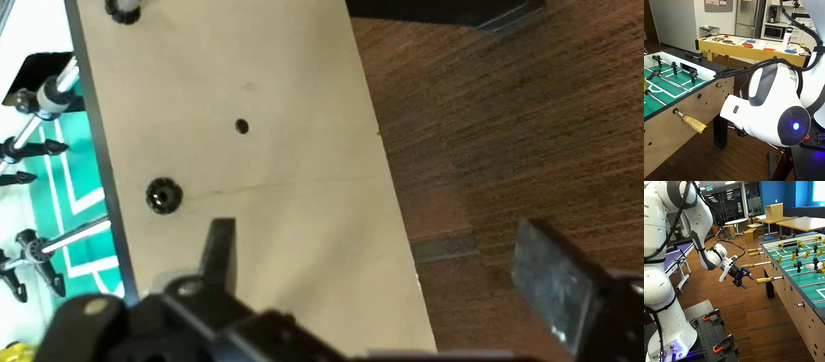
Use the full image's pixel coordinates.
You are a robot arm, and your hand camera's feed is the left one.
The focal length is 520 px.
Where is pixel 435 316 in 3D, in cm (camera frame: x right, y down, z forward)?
(26.7, 32.1, 126.3)

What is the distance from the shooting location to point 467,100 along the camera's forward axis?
1126mm

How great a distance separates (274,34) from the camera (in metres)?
0.501

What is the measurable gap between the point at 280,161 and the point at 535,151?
2.407 feet

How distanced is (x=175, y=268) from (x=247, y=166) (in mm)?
111

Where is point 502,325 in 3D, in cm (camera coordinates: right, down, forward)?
(38.2, 30.8, 114.7)

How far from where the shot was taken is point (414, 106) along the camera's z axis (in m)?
1.214

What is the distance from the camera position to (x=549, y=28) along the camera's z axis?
0.998 meters

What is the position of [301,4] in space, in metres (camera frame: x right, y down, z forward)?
(-0.022, -0.183, 0.539)

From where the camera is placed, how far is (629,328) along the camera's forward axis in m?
0.100

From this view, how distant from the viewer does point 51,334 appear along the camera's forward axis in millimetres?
95

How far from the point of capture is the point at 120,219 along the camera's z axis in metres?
0.352

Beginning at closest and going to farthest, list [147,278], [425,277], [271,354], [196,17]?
[271,354]
[147,278]
[196,17]
[425,277]

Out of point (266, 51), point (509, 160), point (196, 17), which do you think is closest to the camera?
point (196, 17)

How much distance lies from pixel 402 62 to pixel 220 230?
3.729 ft

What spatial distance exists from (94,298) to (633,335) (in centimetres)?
10.3

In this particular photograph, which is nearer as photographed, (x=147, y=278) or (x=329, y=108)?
(x=147, y=278)

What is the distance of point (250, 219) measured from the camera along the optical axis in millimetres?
427

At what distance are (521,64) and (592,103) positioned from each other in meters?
0.149

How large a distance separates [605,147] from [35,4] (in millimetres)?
919

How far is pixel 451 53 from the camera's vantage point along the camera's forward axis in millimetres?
1134

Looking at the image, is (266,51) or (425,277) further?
(425,277)

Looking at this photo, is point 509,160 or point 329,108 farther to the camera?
point 509,160
